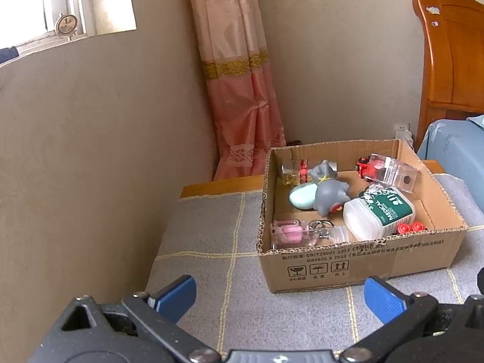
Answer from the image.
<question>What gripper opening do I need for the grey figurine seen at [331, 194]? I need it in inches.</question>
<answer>Roughly 1.7 inches</answer>
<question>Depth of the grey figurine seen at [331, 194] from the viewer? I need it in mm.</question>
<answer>Roughly 361 millimeters</answer>
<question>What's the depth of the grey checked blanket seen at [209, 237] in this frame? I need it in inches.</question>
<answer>Roughly 16.0 inches</answer>
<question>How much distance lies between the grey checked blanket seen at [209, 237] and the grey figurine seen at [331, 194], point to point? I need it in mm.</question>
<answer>Roughly 199 millimeters</answer>
